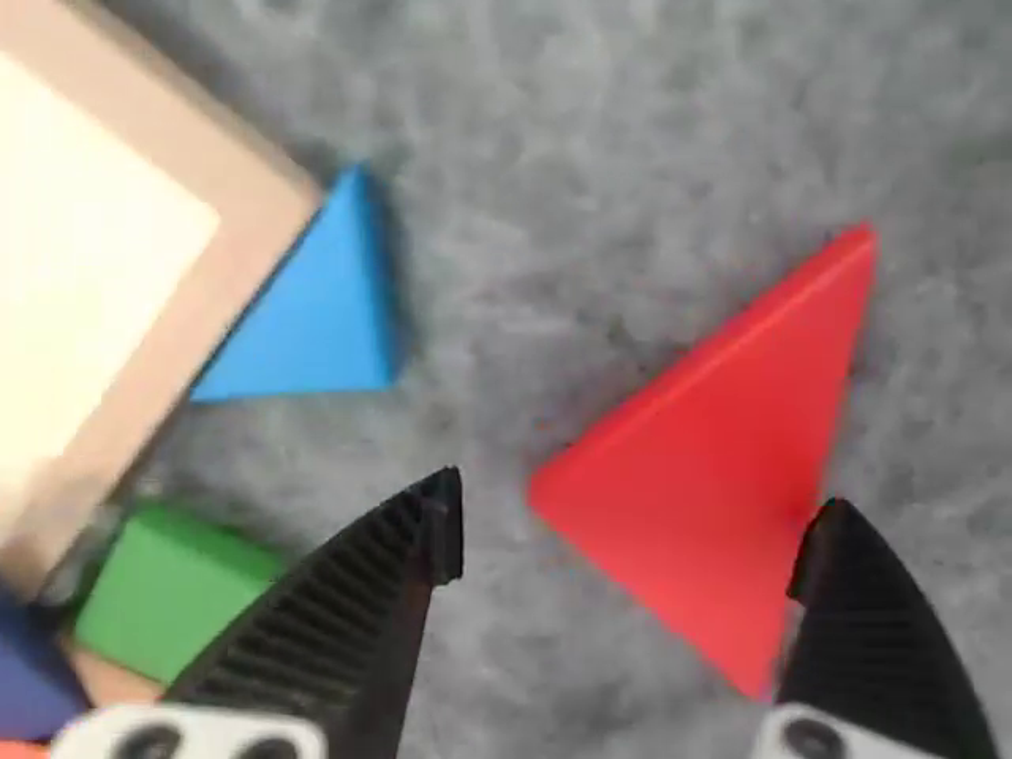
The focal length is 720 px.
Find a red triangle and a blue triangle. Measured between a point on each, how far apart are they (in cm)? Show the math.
Red triangle: pixel (720, 460), depth ~ 11.7 cm
Blue triangle: pixel (315, 309), depth ~ 10.7 cm
Offset in the image plane ~ 6.8 cm
Depth offset = 11.7 - 10.7 = 1.0 cm
Distance = sqrt(offset in the image plane**2 + depth offset**2) = sqrt(6.8**2 + 1.0**2) = 6.9 cm
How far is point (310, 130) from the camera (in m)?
0.104
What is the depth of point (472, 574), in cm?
13.8
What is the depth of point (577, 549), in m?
0.135
